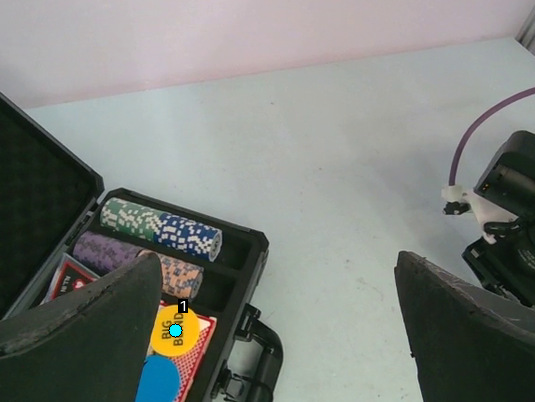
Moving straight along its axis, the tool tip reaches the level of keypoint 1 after 7.7 cm.
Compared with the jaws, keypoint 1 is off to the left.
